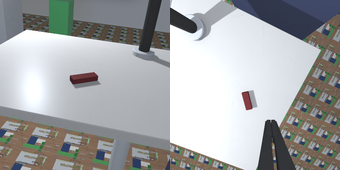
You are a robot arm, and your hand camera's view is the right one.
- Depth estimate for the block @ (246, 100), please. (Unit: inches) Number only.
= 16.5
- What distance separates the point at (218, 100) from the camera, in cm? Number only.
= 45.4
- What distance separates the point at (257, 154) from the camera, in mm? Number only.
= 489
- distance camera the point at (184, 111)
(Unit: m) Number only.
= 0.488
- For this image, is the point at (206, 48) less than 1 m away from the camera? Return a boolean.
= true
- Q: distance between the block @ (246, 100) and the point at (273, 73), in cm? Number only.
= 17.0
